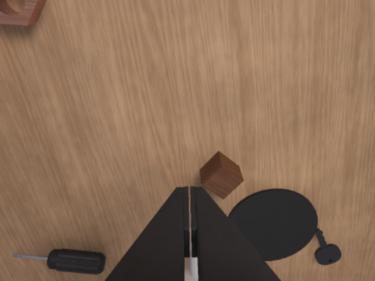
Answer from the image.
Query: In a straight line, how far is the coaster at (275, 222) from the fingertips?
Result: 210mm
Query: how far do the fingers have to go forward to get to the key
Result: 136mm
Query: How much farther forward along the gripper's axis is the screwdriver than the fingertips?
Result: 118mm
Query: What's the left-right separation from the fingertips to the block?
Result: Right: 27mm
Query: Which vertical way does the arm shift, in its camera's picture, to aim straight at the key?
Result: Down
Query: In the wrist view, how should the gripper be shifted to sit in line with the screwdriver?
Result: Left: 114mm and down: 169mm
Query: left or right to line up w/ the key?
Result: Right
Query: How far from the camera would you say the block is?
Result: 261mm
